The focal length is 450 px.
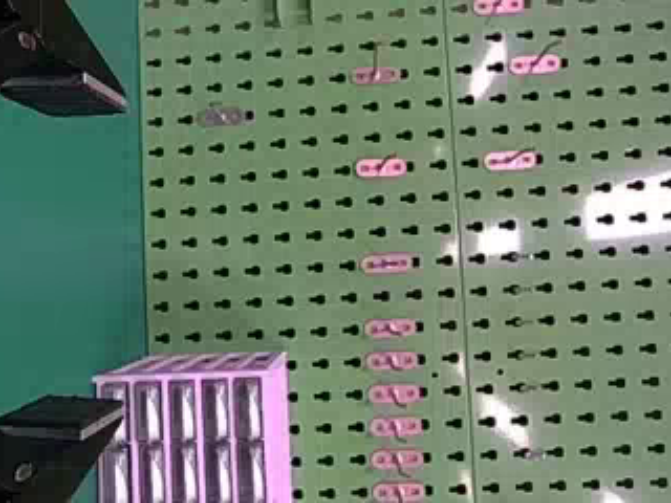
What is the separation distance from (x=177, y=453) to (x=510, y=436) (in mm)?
478

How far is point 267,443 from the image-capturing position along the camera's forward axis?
0.544 meters

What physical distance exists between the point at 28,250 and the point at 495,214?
2.006 feet

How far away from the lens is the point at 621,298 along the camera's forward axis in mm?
685

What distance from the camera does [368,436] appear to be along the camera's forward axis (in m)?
0.688

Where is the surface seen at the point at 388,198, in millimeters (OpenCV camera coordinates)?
(83, -83, 704)

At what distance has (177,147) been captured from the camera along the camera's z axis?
28.29 inches

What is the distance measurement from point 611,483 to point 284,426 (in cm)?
49.5

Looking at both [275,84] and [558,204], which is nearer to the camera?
[558,204]

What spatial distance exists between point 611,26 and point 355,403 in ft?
2.316

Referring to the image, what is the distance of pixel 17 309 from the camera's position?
43.3cm

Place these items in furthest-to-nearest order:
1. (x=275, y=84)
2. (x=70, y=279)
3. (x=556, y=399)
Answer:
(x=275, y=84) → (x=556, y=399) → (x=70, y=279)

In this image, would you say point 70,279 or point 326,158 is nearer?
point 70,279

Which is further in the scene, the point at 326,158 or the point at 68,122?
the point at 326,158

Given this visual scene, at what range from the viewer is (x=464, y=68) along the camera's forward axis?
0.735 meters

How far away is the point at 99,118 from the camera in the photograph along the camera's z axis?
603 mm

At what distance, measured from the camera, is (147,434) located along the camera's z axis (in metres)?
0.544

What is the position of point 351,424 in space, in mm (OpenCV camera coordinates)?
(25, 276, 718)

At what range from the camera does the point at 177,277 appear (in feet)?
2.327

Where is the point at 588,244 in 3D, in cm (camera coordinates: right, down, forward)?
(38.5, -1.1, 69.0)

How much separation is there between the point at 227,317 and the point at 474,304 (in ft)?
1.253

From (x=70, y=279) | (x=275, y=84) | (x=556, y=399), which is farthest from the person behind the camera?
(x=275, y=84)

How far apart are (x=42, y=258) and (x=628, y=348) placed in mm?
792
